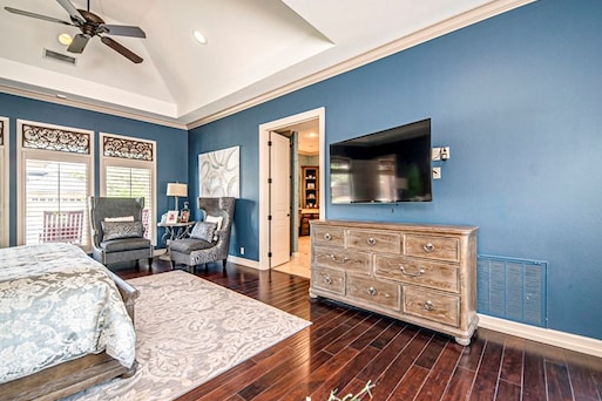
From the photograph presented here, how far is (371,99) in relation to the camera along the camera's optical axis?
10.7 ft

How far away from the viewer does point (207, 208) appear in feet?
16.9

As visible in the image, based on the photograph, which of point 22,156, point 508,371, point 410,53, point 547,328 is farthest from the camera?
point 22,156

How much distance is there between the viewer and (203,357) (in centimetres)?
200

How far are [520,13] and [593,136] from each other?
121 cm

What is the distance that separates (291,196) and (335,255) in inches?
117

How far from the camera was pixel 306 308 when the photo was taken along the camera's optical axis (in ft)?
9.54

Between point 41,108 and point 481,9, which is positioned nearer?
point 481,9

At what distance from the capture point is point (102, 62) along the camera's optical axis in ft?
15.6

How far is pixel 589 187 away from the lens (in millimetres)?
1993

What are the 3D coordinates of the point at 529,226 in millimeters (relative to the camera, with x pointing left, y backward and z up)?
(-1938, -2213, -229)

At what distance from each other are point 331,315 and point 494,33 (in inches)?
120

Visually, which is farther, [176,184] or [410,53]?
[176,184]

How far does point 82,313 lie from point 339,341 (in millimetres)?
1796

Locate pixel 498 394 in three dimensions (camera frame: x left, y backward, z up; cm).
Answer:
(-119, -154, -118)

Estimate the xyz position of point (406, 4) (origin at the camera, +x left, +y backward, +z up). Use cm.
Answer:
(-94, -245, 173)

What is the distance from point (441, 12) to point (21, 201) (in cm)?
630

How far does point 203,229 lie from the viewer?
4.80m

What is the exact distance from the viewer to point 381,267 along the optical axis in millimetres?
2562

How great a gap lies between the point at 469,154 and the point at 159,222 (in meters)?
5.83

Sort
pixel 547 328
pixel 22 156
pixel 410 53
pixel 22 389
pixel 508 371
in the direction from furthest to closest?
pixel 22 156 > pixel 410 53 > pixel 547 328 > pixel 508 371 > pixel 22 389

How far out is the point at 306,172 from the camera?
9.23m

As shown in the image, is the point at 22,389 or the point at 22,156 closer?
the point at 22,389
